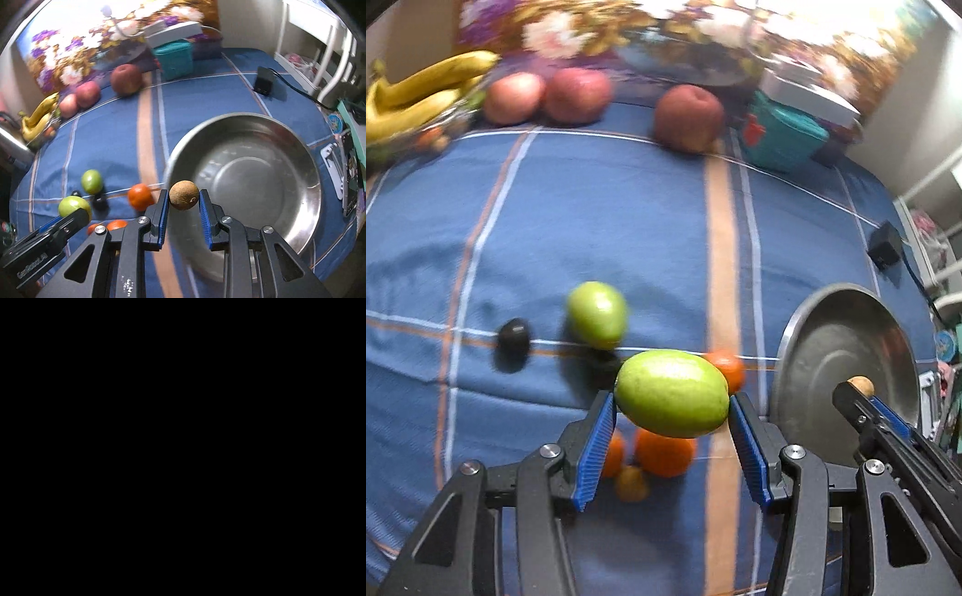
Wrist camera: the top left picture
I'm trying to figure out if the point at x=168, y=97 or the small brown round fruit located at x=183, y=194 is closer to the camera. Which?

It looks like the small brown round fruit located at x=183, y=194 is nearer.

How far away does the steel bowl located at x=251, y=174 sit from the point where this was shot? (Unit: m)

Looks like 0.185 metres.

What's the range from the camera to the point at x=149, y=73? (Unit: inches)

Roughly 12.7 inches.

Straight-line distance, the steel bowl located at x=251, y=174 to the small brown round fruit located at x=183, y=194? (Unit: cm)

Roughly 12.7 centimetres in a straight line.

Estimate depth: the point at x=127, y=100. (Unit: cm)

That's 28.0 centimetres.

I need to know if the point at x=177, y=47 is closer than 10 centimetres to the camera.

no

